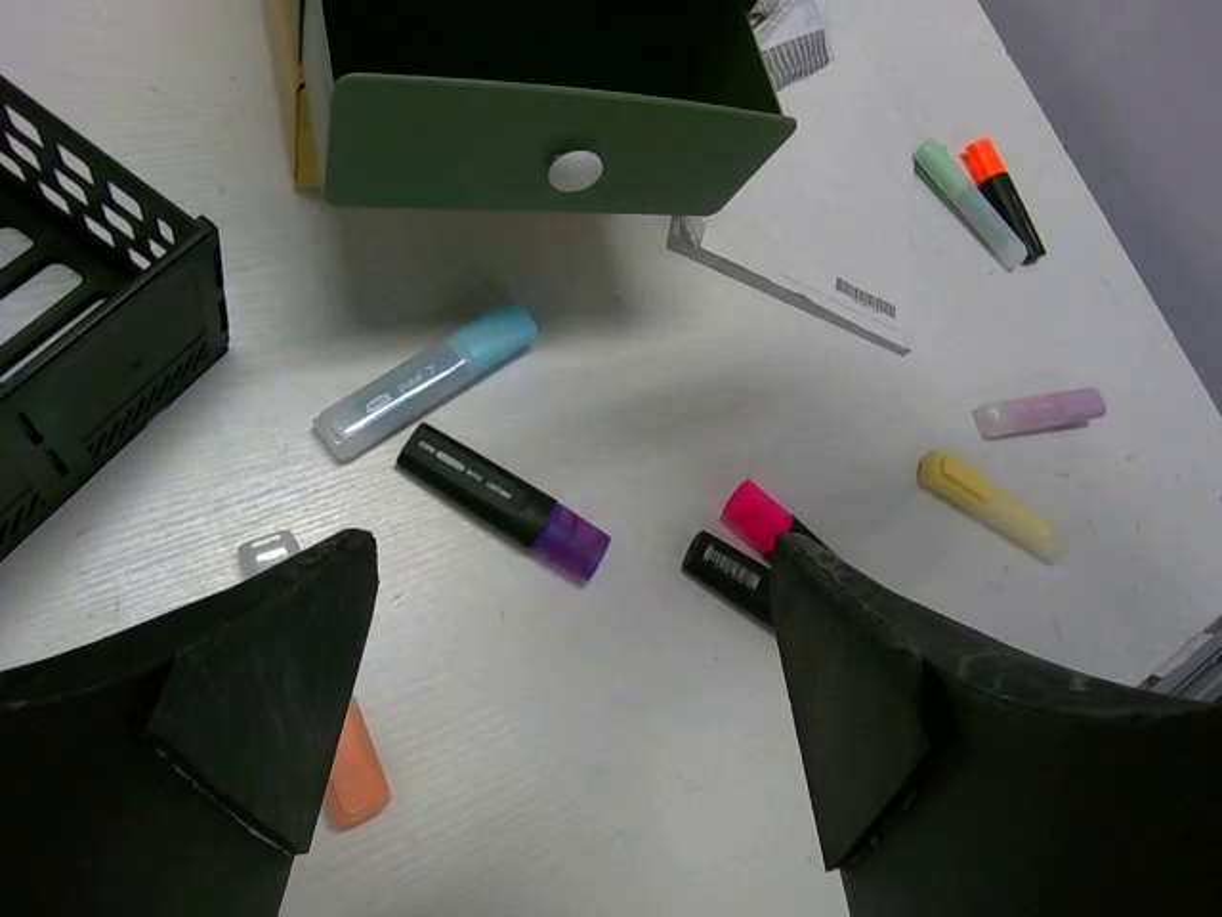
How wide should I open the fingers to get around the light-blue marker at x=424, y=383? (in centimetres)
Around 2.5 centimetres.
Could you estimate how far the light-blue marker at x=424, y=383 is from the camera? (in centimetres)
Around 34.6 centimetres.
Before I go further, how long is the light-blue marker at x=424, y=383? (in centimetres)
Around 11.9 centimetres.
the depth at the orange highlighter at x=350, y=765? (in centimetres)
Around 28.6 centimetres.
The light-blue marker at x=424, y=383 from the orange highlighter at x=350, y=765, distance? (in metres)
Around 0.165 metres.
